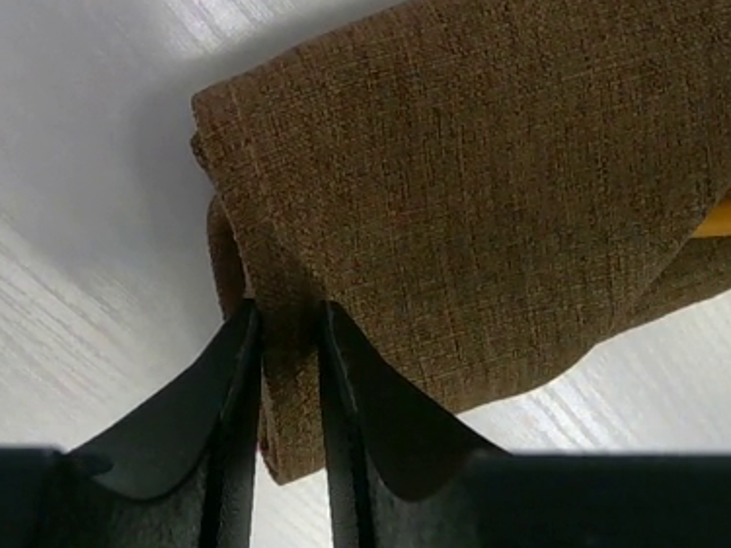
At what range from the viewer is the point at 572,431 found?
0.743ft

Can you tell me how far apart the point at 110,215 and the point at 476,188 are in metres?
0.074

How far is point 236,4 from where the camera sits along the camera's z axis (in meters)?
0.142

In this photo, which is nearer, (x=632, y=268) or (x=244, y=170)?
(x=244, y=170)

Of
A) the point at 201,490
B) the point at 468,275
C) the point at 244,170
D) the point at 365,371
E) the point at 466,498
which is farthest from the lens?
the point at 468,275

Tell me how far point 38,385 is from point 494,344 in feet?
0.322

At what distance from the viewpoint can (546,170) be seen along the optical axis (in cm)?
15.3

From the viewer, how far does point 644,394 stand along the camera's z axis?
0.755 feet

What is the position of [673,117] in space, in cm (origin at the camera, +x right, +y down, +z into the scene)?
(6.1, -3.1, 15.5)

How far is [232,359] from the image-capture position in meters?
0.112

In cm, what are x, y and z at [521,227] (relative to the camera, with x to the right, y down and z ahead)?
(3.1, -1.0, 15.6)

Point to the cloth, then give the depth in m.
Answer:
[556,147], 0.152 m

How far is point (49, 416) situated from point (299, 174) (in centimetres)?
8.2

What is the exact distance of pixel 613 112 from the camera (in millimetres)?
152

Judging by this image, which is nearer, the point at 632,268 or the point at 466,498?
the point at 466,498

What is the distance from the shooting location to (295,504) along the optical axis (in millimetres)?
202

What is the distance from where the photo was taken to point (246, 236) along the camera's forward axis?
13.8 cm

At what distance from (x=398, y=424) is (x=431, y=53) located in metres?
0.079
